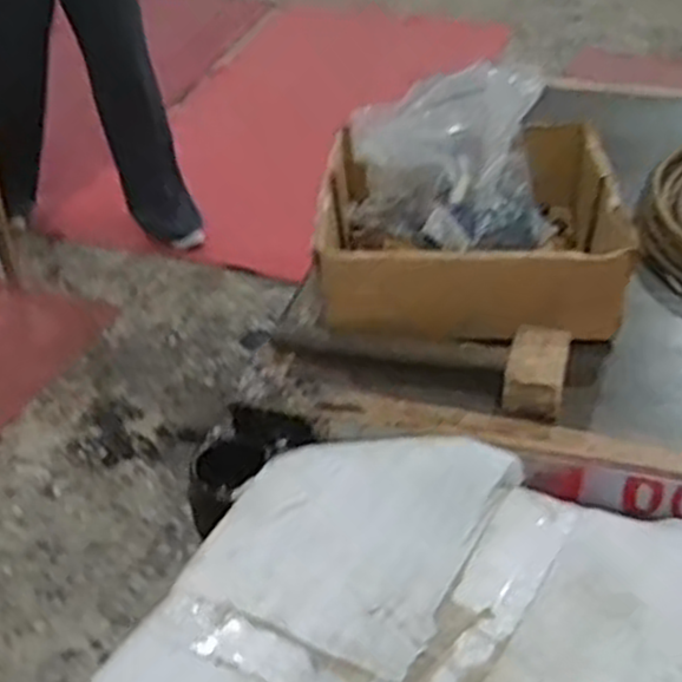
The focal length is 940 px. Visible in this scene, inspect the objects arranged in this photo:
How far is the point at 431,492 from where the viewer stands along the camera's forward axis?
82.4 centimetres

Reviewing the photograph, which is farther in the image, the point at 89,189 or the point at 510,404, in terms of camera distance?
the point at 89,189

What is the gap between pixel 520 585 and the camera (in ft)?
2.403

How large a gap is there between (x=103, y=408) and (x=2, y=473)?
0.240 meters

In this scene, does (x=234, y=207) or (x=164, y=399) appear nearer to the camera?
(x=164, y=399)

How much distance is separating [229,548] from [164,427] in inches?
45.66

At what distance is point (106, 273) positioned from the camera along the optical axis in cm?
241.4

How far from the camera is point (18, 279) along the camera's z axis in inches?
96.78

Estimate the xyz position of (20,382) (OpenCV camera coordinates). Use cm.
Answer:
(-71.0, 9.2, 210.3)

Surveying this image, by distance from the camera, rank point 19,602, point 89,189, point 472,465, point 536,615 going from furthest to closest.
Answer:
point 89,189 > point 19,602 > point 472,465 > point 536,615

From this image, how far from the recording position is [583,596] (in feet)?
2.338

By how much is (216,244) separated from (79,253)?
0.363 meters

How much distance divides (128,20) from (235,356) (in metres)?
0.837

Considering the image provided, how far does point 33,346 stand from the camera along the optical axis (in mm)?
2155

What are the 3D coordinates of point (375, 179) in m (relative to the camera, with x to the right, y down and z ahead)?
(0.042, -0.192, 1.111)

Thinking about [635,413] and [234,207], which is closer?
[635,413]

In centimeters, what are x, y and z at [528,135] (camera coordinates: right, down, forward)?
(22.9, -25.1, 113.1)

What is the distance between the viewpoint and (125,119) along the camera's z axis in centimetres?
237.5

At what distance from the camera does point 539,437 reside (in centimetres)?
87.3

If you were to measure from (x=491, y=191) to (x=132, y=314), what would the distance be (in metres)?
1.395

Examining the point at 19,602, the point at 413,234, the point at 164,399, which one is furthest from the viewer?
the point at 164,399

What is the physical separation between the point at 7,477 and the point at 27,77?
1.048m

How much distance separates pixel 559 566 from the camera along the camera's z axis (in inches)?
28.62
